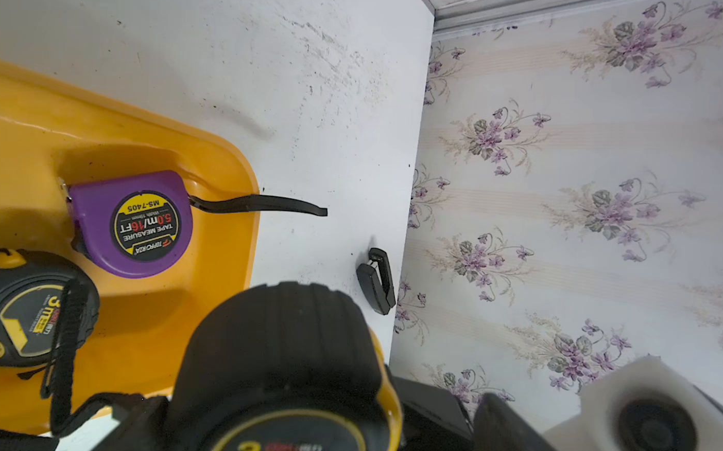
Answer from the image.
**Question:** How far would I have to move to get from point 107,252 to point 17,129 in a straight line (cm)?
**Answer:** approximately 8.3 cm

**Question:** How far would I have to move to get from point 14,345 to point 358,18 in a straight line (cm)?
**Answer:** approximately 45.1 cm

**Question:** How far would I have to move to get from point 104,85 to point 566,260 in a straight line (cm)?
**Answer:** approximately 64.1 cm

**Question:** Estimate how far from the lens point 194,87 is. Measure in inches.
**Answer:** approximately 10.6 in

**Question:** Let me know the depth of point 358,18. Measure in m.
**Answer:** approximately 0.441 m

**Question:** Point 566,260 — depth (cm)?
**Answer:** approximately 59.5 cm

